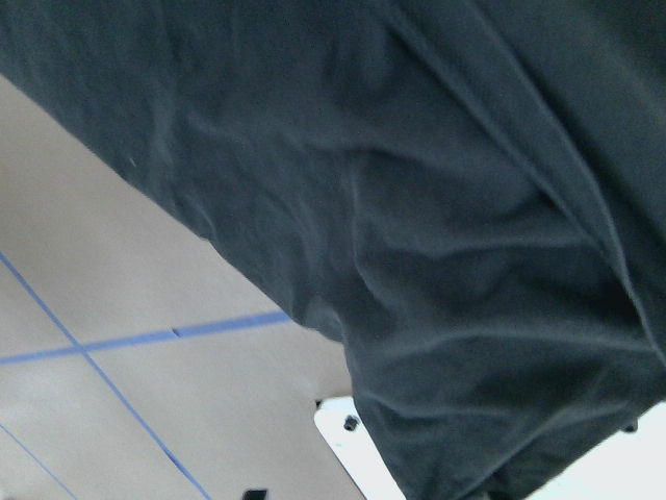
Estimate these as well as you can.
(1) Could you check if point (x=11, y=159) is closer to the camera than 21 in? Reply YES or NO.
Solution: YES
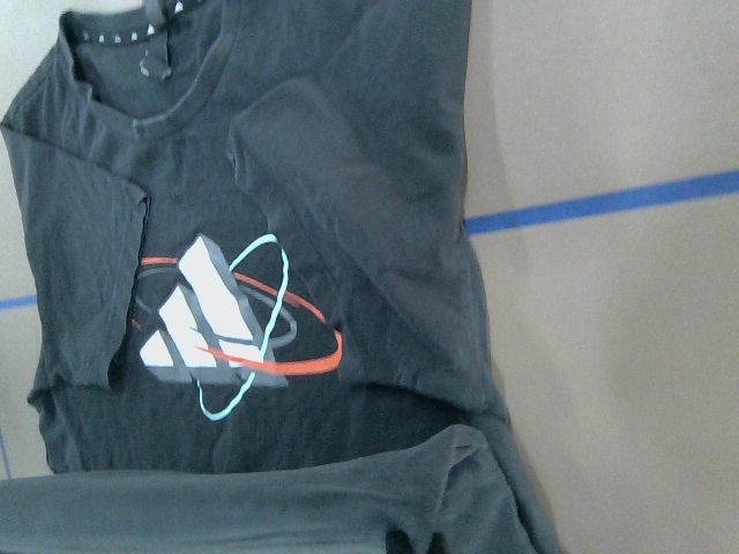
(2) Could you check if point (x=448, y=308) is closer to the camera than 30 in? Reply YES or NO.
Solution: YES
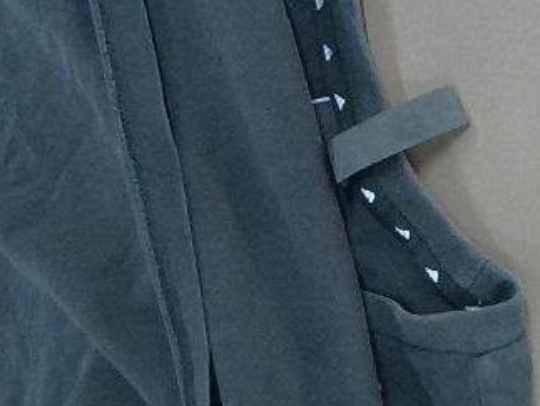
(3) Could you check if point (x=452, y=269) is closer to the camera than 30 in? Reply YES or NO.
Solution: YES
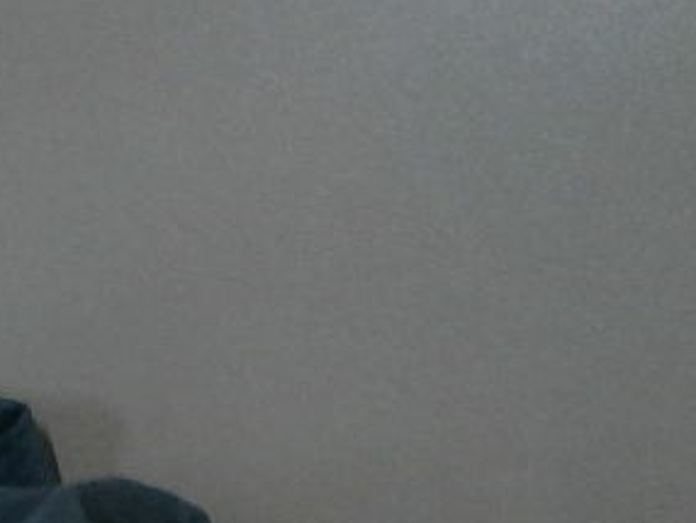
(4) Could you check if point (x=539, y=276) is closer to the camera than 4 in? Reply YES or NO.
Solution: NO
